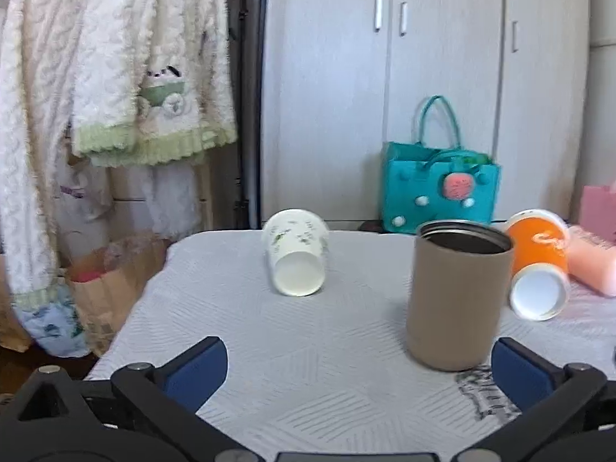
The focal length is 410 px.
Which direction, left or right, in the image should the orange cup located at (538, 288) be carried to place it onto the wardrobe located at (394, 6)?
Left
Were this image turned on its side counterclockwise, would the wardrobe located at (394, 6) be shown below or above the orange cup located at (538, 288)?
Below
Turn the image a quarter turn anticlockwise: which of the wardrobe located at (394, 6) or the orange cup located at (538, 288) is then nearer the right-hand edge?
The orange cup
Suppose the picture is shown in a mirror. Does the tan cup located at (461, 260) then appear on the left?
Yes
